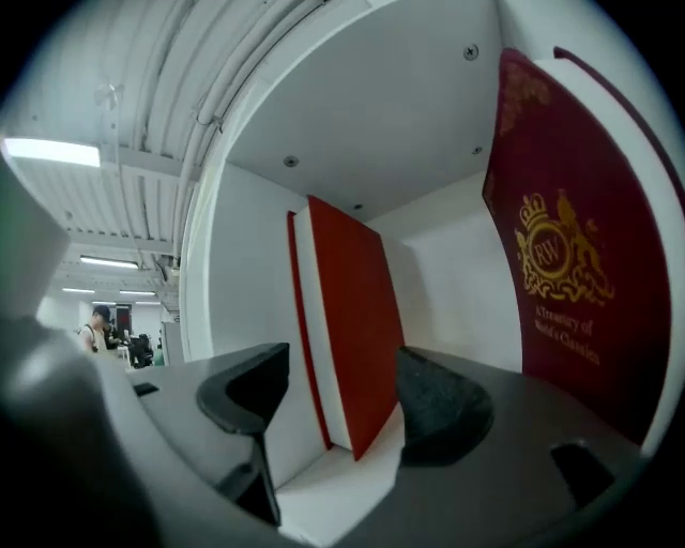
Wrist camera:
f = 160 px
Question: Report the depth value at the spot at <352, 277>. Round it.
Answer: Estimated at 7 inches.

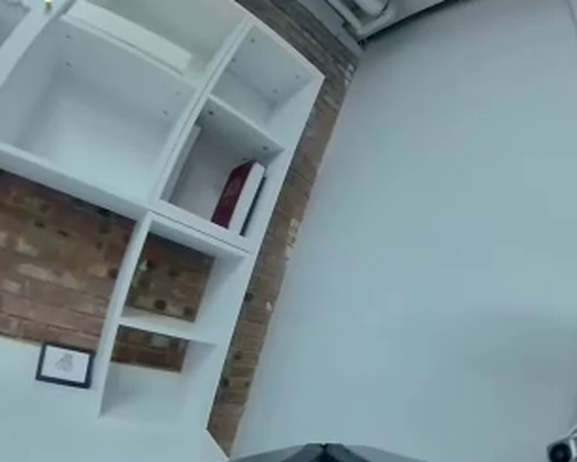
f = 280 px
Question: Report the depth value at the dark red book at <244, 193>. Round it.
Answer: Estimated at 32 inches.

